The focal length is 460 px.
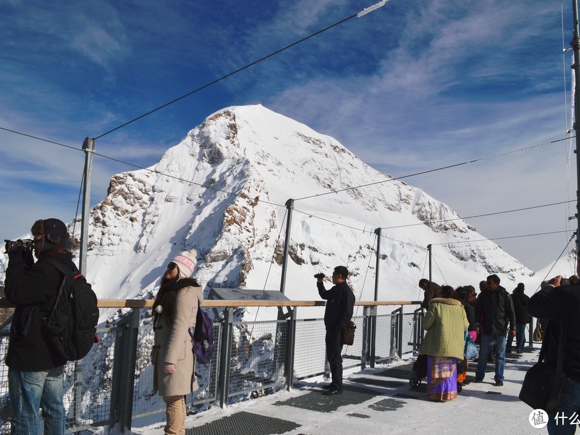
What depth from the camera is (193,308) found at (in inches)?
140

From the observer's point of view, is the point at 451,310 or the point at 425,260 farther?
the point at 425,260

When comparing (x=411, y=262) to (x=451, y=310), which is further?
(x=411, y=262)

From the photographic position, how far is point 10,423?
3.33 m

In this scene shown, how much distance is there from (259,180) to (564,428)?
74501mm

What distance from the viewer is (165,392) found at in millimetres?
3455

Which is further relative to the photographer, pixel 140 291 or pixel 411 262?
pixel 411 262

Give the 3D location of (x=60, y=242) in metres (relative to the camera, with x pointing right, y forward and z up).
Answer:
(-1.56, 3.20, -0.17)

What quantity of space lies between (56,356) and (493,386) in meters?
6.11

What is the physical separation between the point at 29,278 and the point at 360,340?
6.06 m

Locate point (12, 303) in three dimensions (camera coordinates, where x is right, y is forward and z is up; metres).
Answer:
(-1.84, 3.13, -0.57)

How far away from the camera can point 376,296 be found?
20837 mm

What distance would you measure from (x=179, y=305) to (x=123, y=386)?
1.43m

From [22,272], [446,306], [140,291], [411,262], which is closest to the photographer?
[22,272]

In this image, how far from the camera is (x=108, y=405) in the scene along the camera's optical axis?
426cm

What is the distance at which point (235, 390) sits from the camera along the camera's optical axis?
5.47 m

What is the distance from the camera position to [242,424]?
15.5ft

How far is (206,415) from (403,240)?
253 feet

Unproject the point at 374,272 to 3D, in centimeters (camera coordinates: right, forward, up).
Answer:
(1270, 6919, -827)

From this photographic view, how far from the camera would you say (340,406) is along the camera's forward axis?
5.46m

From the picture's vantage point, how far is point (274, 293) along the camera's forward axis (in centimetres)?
665

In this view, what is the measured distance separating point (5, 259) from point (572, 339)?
8841 cm

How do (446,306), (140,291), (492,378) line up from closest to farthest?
1. (446,306)
2. (492,378)
3. (140,291)
